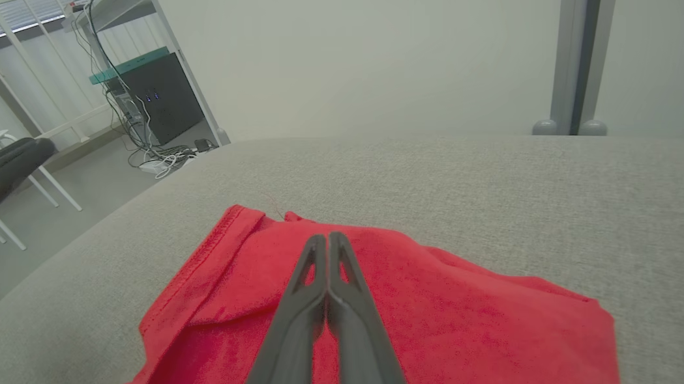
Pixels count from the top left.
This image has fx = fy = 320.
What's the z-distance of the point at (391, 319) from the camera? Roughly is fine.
5 in

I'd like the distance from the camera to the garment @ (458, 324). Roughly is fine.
5 in

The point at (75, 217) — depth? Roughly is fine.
62 in

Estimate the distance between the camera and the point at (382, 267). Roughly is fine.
6 in

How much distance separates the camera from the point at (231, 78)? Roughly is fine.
38 in

